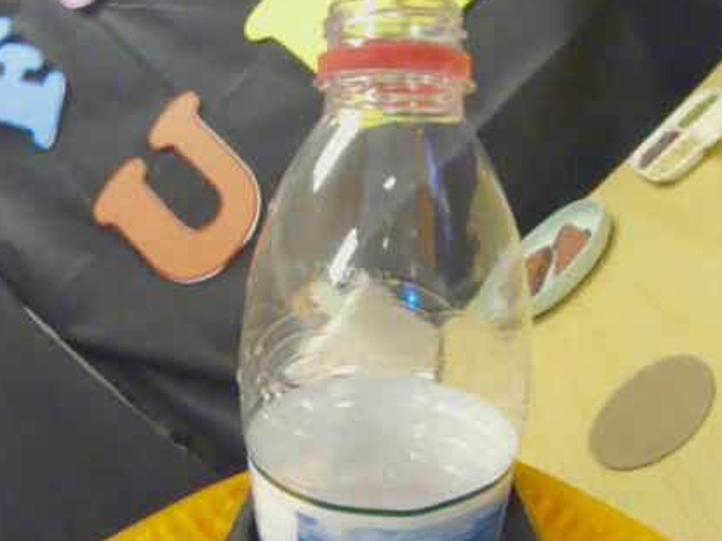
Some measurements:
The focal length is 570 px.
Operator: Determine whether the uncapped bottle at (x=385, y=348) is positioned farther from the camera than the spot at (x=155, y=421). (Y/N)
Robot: N
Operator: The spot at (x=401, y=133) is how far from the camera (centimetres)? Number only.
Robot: 9.7
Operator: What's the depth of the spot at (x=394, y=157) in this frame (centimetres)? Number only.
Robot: 9.6
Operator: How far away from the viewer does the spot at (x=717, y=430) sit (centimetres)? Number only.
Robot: 26.3
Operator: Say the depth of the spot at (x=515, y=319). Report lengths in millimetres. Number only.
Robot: 103
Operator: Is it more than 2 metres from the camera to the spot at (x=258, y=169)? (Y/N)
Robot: N
